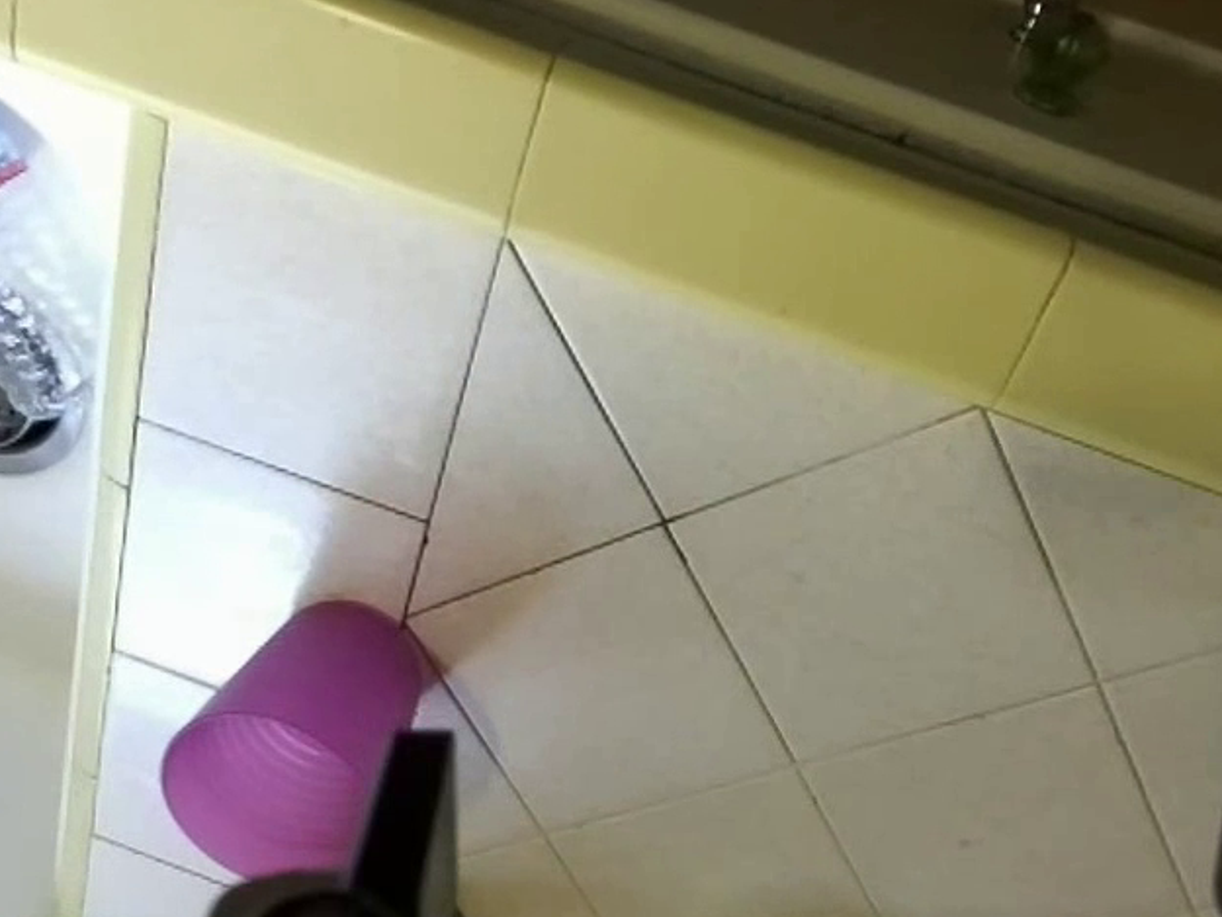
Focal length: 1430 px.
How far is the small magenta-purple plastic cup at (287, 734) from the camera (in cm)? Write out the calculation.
Physical span ≈ 10.0 cm
Edges: (230, 869), (345, 603)
Span in the image = sqrt((345 - 230)^2 + (869 - 603)^2) = 290 px
Distance from the camera = focal length * physical span / span in the image = 1430 * 10.0 / 290 = 49.3 cm
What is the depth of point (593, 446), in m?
0.464
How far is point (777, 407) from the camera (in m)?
0.442
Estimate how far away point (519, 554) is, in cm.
49.4
